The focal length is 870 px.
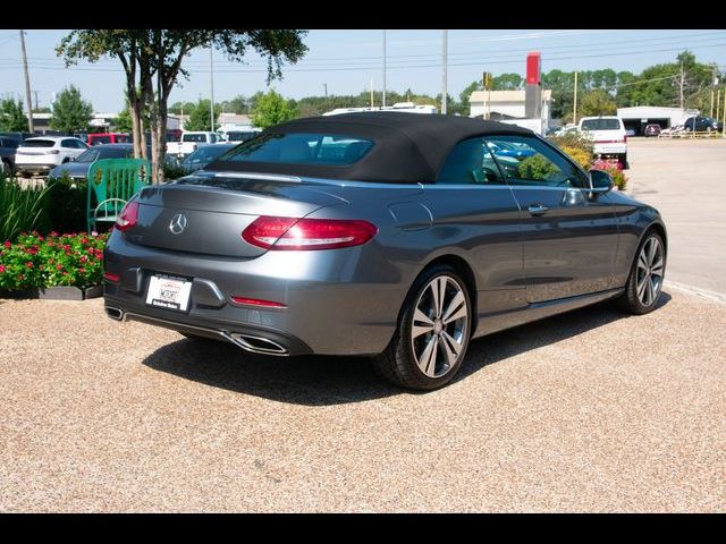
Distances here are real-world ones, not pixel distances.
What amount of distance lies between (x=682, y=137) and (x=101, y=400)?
263 ft

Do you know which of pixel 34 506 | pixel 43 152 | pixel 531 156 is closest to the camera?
pixel 34 506

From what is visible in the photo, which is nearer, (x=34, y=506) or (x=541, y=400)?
(x=34, y=506)

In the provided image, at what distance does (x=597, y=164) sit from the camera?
19047mm

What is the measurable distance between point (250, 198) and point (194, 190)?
40cm

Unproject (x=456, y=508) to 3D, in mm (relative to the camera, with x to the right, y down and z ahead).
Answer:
(367, 927, 3414)

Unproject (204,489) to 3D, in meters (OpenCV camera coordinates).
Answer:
(-0.64, 0.88, 3.54)

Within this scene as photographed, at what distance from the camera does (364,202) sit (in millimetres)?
4492

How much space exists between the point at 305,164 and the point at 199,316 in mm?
1126

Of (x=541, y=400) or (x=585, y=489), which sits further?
(x=541, y=400)

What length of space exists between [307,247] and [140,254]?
1049 millimetres

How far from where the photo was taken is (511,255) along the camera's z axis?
5.40 m

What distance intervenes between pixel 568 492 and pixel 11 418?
270cm

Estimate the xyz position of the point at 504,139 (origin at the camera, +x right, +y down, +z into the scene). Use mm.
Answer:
(934, -874, 5758)

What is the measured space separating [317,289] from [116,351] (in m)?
1.95

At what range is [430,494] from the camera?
3533mm

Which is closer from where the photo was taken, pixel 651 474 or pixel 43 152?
pixel 651 474

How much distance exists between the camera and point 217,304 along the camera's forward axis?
437cm

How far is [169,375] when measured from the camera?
5086mm

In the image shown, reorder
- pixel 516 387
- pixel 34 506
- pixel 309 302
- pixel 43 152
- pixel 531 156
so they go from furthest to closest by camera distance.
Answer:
pixel 43 152
pixel 531 156
pixel 516 387
pixel 309 302
pixel 34 506

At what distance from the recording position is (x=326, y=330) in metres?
4.33

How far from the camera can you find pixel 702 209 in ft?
56.3

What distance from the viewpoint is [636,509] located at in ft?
11.3
